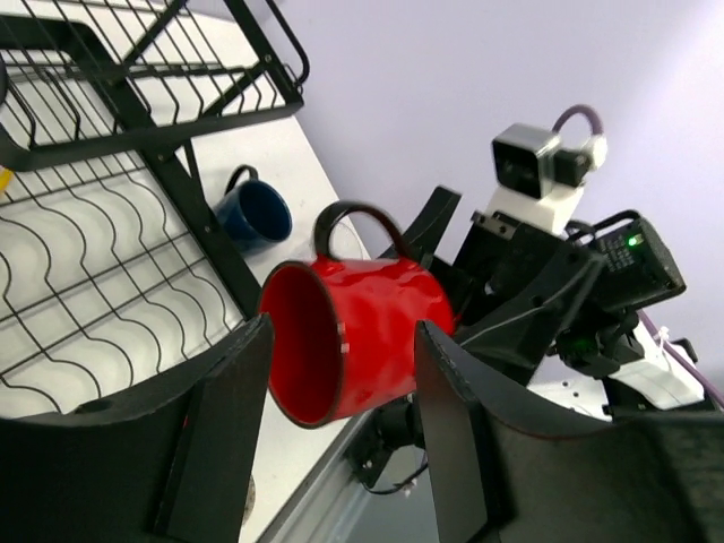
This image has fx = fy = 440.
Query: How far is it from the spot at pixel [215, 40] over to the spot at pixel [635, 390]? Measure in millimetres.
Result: My estimate is 821 millimetres.
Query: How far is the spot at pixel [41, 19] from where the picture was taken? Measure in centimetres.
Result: Roughly 45.7 centimetres.
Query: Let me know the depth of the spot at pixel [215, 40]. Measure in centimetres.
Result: I'd estimate 75.1 centimetres.
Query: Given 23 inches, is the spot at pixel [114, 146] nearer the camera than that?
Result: Yes.
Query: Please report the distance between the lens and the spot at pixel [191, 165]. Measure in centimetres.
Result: About 50.0 centimetres.
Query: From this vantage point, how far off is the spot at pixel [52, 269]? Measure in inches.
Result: Roughly 16.3 inches.
